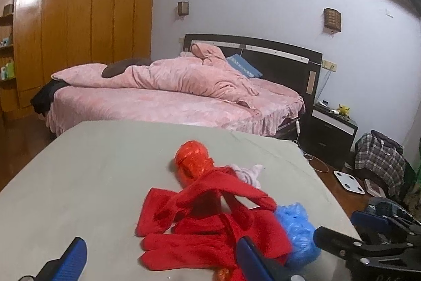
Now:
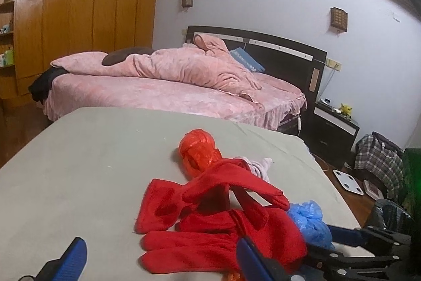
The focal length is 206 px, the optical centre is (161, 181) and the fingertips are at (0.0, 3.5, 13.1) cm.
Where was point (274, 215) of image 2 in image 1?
[261, 216]
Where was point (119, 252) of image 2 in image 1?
[120, 253]
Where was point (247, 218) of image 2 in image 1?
[234, 220]
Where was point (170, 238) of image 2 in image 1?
[166, 240]
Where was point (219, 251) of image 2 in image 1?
[210, 250]
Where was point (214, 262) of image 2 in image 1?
[205, 260]
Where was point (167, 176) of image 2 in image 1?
[164, 185]
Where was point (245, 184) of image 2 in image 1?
[232, 189]
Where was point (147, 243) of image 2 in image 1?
[146, 244]
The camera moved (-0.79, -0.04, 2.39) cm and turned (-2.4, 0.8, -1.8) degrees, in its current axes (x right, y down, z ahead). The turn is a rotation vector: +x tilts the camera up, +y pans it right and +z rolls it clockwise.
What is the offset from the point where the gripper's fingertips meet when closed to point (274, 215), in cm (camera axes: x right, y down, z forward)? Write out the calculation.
In image 1: (261, 216)
Lens distortion: too large to triangulate
Depth by eye ≈ 17.1 cm
Right of the camera ≈ 10.7 cm
Down from the camera ≈ 3.2 cm
From the fingertips = (right, down, depth) − fingertips = (10.7, 3.2, 17.1) − (0.0, 3.5, 13.1) = (10.7, -0.3, 4.0) cm
Between the fingers? no
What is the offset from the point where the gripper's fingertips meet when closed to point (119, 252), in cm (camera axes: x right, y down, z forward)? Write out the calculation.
In image 1: (120, 253)
Lens distortion: too large to triangulate
Depth by eye ≈ 16.9 cm
Right of the camera ≈ -3.7 cm
Down from the camera ≈ 6.2 cm
From the fingertips = (right, down, depth) − fingertips = (-3.7, 6.2, 16.9) − (0.0, 3.5, 13.1) = (-3.7, 2.7, 3.8) cm
Between the fingers? no
